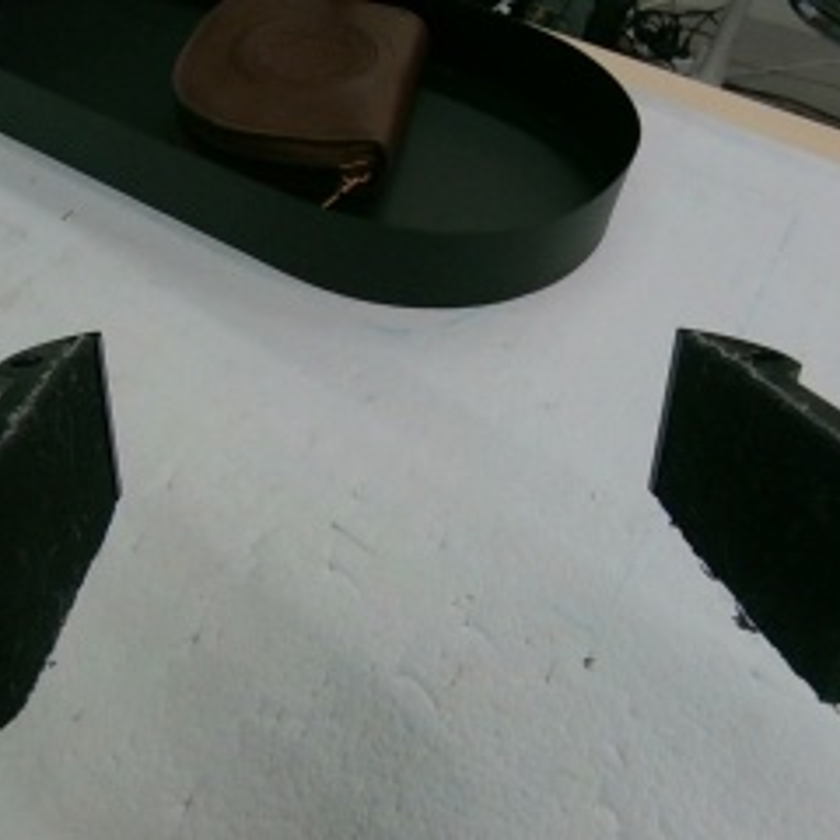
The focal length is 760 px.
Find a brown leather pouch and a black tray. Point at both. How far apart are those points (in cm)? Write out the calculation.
Brown leather pouch: pixel (295, 68), depth: about 27.0 cm
Black tray: pixel (425, 239), depth: about 21.8 cm
Difference across the image: about 8.3 cm
Depth difference = 27.0 - 21.8 = 5.2 cm
Distance = sqrt(difference across the image^2 + depth difference^2) = sqrt(8.3^2 + 5.2^2) = 9.8 cm
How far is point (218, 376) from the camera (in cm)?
21.6
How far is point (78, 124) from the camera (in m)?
0.257
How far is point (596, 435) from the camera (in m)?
0.209
